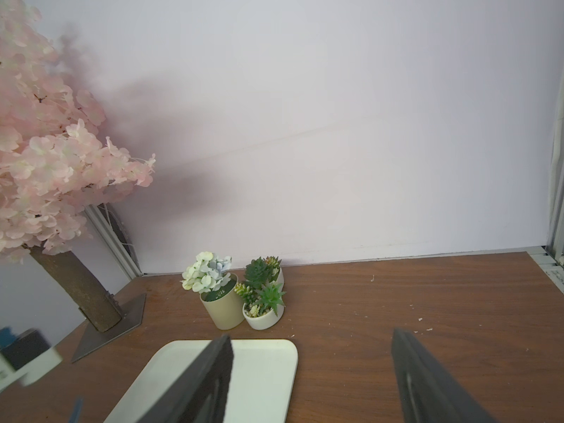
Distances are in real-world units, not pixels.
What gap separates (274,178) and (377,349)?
0.38 metres

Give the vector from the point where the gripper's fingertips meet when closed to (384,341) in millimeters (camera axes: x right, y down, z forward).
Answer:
(156, 143, 269)

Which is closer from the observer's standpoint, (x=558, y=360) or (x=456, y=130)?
(x=558, y=360)

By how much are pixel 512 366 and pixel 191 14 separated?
2.385ft

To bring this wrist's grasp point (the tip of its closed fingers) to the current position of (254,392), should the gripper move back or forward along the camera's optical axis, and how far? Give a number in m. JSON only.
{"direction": "forward", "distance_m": 0.281}

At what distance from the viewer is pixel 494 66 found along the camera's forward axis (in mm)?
346

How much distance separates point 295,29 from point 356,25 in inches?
4.09

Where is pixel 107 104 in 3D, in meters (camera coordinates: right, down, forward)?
(-0.413, -0.238, 0.614)

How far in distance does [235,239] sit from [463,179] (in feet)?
1.81

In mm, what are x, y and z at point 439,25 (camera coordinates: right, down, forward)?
(247, -272, 348)

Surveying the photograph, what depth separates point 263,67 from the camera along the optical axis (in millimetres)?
461

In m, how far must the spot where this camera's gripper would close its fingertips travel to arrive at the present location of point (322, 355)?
0.34

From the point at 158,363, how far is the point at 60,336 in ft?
1.47

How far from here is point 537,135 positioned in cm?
36.0

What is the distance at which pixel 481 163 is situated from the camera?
0.40m

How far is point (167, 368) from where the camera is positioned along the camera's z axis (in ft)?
1.59

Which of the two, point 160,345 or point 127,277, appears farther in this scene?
point 127,277

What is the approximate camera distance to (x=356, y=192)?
19.84 inches

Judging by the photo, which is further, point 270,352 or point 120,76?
point 120,76

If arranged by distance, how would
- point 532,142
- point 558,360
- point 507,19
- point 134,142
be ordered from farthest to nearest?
point 134,142 > point 532,142 > point 507,19 > point 558,360

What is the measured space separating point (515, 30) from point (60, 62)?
2.953 ft

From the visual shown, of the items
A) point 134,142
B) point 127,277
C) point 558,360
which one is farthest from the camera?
point 127,277

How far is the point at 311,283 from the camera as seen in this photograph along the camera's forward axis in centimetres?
53.9

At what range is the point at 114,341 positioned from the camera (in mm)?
620

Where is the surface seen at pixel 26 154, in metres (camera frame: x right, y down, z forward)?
(-0.366, -0.077, 0.383)

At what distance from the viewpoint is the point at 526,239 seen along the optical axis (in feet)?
1.39

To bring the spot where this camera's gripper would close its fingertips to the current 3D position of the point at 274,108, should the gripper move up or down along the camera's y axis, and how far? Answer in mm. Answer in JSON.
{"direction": "up", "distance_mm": 247}
